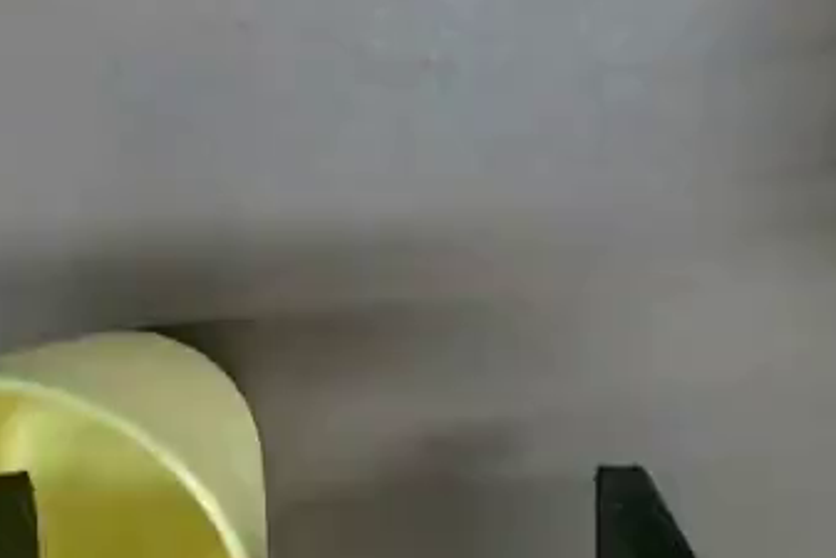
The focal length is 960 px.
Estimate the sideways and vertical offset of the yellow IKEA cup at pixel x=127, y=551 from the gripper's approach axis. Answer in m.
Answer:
Left by 0.044 metres, then down by 0.036 metres.
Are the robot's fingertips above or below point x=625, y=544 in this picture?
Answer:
Above.
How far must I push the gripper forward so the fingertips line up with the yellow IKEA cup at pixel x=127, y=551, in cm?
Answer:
3.9 centimetres.
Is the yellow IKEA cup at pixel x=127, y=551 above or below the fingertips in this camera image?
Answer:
Below.
